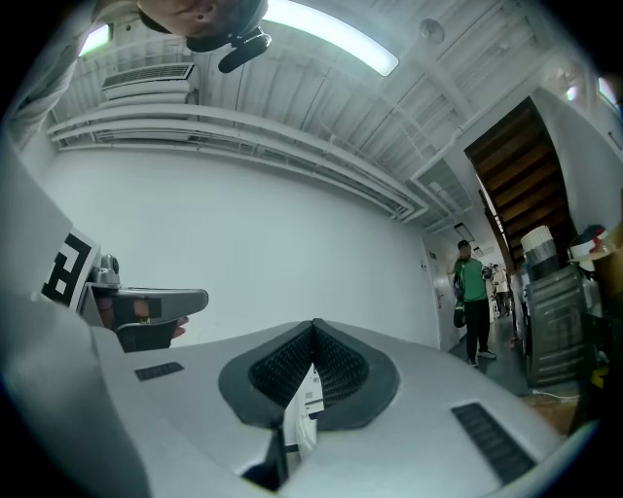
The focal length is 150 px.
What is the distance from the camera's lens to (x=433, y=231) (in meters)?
2.529

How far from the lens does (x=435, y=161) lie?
1.184m

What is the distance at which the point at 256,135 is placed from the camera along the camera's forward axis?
3.492ft

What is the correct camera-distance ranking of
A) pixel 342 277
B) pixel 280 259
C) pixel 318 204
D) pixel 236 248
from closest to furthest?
1. pixel 236 248
2. pixel 280 259
3. pixel 342 277
4. pixel 318 204

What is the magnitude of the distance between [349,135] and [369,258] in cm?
137.5

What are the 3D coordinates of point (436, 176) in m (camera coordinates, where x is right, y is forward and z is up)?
(1.770, 1.575, 1.016)

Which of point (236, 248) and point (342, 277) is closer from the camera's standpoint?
point (236, 248)

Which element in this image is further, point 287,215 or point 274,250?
point 287,215

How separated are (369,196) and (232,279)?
1730 millimetres

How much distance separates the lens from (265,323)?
2.966ft

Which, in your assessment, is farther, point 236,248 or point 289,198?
point 289,198

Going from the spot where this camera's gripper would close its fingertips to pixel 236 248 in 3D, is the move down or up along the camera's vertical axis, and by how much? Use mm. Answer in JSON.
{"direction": "up", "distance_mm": 53}

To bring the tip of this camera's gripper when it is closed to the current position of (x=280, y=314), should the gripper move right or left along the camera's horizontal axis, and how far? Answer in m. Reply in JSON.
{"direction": "left", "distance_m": 0.204}

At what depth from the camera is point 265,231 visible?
1.162 metres

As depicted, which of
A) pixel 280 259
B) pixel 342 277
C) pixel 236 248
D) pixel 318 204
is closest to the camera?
pixel 236 248

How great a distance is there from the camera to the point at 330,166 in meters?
1.376

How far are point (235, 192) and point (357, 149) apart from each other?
1358 mm

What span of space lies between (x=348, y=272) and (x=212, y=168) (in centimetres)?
166.1

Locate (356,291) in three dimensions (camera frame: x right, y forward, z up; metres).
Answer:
(0.426, 1.303, -0.398)

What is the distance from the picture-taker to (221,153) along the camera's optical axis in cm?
114.5

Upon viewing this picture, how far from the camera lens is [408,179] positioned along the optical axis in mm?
1705

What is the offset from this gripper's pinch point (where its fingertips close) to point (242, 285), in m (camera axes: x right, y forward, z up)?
(-0.460, 0.834, -0.201)

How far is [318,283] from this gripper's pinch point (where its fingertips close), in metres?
1.099

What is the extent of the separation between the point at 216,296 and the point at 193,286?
6.80 inches

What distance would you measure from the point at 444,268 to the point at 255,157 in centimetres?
371.8

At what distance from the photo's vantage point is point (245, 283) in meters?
0.954

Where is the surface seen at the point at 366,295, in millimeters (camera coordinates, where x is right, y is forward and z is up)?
(536, 1332, -451)
